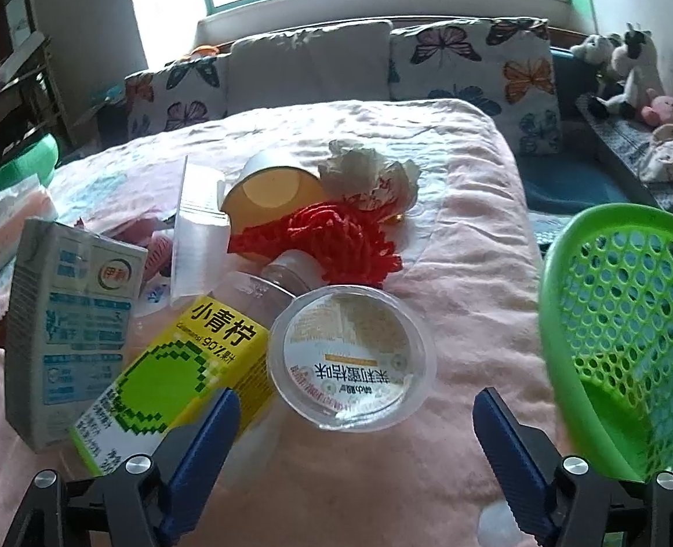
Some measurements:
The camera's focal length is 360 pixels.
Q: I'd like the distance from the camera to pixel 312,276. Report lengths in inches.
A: 7.3 in
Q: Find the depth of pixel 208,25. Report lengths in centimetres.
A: 164.9 cm
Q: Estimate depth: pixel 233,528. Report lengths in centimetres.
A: 12.1 cm
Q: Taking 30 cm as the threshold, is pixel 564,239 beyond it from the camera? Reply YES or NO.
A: NO
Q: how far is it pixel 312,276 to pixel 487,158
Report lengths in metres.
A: 0.254 m
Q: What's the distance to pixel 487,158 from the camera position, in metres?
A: 0.332 m
